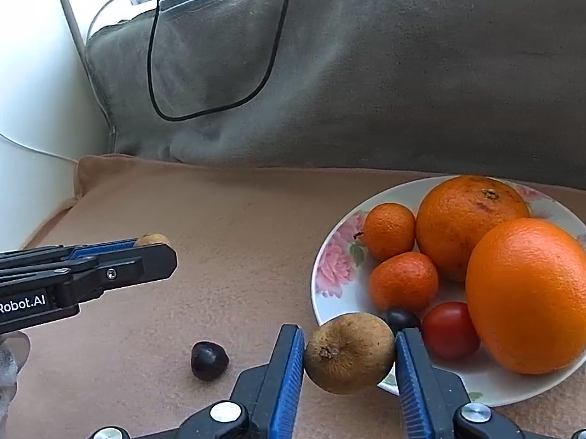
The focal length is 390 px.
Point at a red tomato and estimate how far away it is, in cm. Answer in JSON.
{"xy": [449, 330], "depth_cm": 19.3}
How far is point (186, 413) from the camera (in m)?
0.208
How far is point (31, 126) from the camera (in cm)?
37.4
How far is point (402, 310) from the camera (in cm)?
20.2
